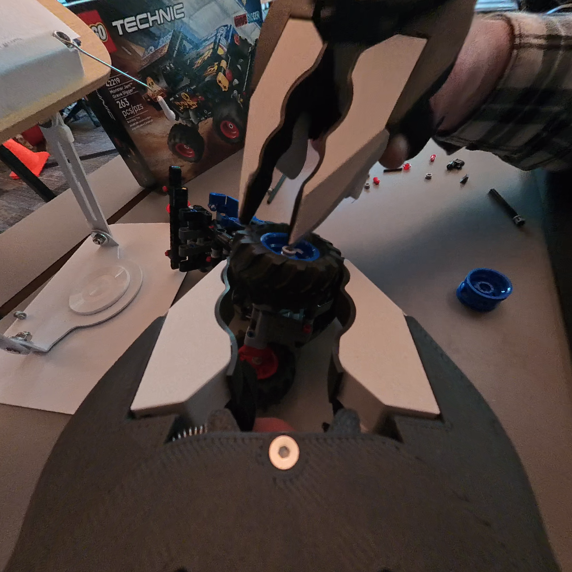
Looking at this photo, what's the depth of point x=184, y=318?
A. 0.090 m
B. 0.057 m
Answer: A
whats closer to the camera point x=95, y=21 or point x=137, y=381
A. point x=137, y=381
B. point x=95, y=21
Answer: A
More than 0.2 m between the camera and point x=215, y=93?
A. Yes
B. No
Answer: A
Would you say point x=62, y=216 is behind point x=144, y=357, depth-wise, from the camera's view?
A. Yes
B. No
Answer: A
